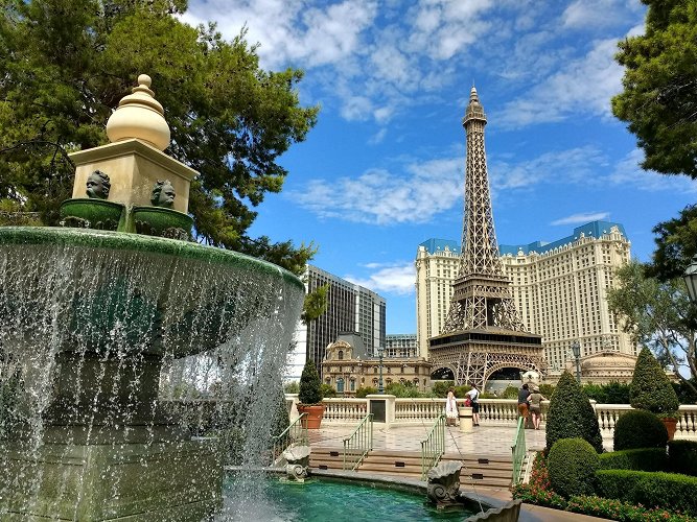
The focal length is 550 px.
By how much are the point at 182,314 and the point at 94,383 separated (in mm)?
1248

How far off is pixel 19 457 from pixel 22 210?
11005mm

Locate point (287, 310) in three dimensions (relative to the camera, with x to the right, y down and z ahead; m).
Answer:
(-0.74, 0.60, 6.62)

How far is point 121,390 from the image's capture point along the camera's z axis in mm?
5884

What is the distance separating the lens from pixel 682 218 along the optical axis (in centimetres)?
1281

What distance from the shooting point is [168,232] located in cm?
647

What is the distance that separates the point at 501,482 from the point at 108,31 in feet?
51.5

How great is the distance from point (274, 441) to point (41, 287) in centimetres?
1052

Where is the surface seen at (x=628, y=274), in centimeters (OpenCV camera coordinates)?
(2241, 105, 4371)

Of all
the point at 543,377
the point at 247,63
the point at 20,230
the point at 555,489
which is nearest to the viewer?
the point at 20,230

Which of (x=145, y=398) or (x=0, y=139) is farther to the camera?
(x=0, y=139)

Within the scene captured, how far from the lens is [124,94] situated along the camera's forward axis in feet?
48.4

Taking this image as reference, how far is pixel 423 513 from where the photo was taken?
812 cm

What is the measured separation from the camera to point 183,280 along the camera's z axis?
17.2 ft

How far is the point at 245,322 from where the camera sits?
6.28m

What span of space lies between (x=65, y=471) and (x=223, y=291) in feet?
7.15

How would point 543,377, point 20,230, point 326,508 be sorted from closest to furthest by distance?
point 20,230 → point 326,508 → point 543,377

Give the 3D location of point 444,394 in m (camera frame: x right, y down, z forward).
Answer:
(8.28, 11.49, 47.07)

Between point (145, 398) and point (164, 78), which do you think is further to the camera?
point (164, 78)

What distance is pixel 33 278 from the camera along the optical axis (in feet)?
16.6

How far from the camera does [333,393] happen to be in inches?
1737

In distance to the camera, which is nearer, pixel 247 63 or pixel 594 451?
pixel 594 451

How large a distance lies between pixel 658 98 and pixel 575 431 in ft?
23.8
